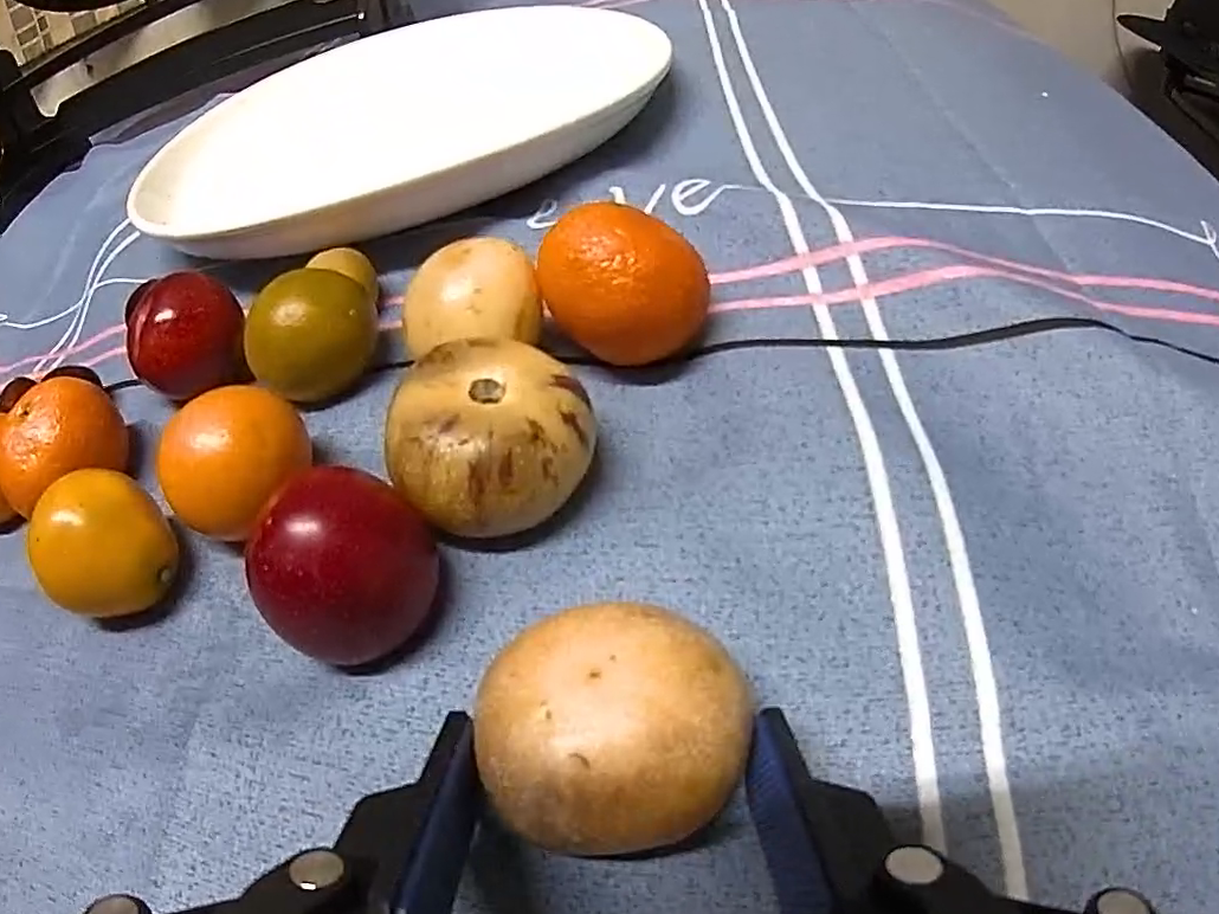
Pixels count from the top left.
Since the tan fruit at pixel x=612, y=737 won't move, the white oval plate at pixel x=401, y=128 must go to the right in the image to meet it.
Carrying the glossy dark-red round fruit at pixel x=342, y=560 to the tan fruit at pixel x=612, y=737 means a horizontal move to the right in the frame.
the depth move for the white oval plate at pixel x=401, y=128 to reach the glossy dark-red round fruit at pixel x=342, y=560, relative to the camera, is closer
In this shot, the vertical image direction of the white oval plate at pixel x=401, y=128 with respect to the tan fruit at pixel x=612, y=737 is up.
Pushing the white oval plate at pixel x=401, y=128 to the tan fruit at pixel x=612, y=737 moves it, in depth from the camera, closer
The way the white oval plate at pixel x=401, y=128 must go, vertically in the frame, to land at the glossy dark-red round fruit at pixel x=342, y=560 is down.
